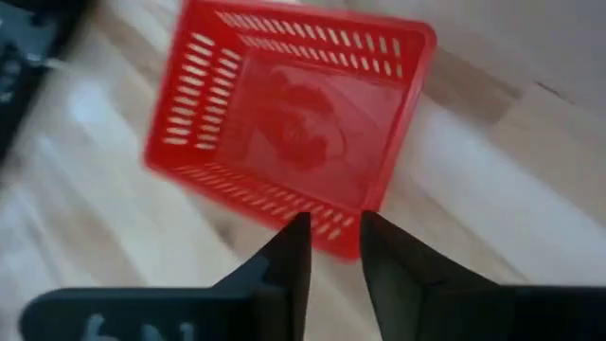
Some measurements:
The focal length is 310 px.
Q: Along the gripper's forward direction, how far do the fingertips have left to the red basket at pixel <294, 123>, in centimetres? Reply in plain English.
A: Only counting the approach direction, the red basket at pixel <294, 123> is forward of the fingertip plane by 12.4 centimetres.
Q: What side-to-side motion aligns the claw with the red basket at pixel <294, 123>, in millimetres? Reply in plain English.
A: Measured left/right from the fingertips, the red basket at pixel <294, 123> sits 18 millimetres to the left.
